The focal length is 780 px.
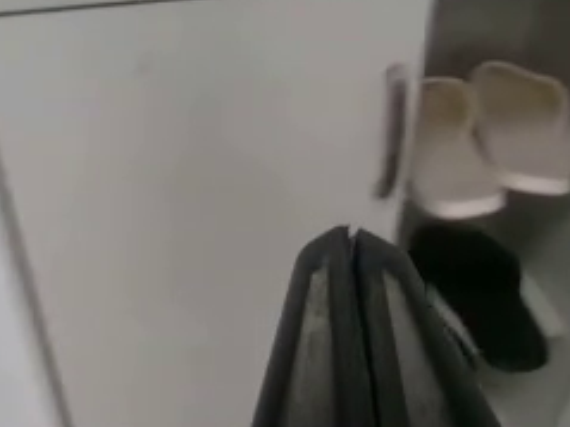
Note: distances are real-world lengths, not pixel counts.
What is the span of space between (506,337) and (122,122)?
45.2 centimetres

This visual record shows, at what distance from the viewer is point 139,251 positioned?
0.44m

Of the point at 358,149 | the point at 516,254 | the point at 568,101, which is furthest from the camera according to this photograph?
the point at 516,254

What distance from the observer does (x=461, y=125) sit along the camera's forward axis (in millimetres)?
597

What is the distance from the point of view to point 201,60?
1.255 feet

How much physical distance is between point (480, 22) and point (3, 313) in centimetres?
53.6

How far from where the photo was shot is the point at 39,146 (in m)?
0.38

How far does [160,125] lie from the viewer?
0.40 m

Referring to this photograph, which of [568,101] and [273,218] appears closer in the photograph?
[273,218]

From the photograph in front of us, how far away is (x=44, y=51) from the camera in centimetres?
35.6

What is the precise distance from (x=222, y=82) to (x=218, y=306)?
15.4 cm

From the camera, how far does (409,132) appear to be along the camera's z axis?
442mm

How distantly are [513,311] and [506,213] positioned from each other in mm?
118

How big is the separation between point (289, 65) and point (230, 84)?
0.103 feet

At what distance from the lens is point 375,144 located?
1.459 feet

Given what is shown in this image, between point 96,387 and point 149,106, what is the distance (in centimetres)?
20.5

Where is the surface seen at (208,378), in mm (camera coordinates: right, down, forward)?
(-52, 113, 527)

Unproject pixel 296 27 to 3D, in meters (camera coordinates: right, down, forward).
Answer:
(0.006, -0.089, 0.388)

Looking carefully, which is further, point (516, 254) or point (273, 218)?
point (516, 254)

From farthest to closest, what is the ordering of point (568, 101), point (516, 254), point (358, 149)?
point (516, 254)
point (568, 101)
point (358, 149)

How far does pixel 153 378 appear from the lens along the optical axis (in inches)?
20.08

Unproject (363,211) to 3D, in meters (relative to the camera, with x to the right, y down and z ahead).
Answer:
(0.047, -0.001, 0.473)
